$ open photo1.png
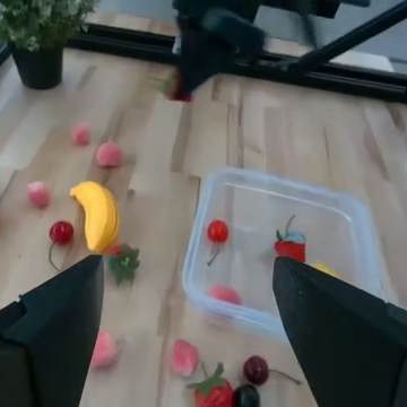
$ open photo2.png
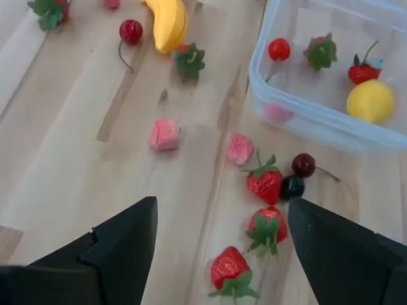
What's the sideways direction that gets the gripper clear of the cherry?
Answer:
left
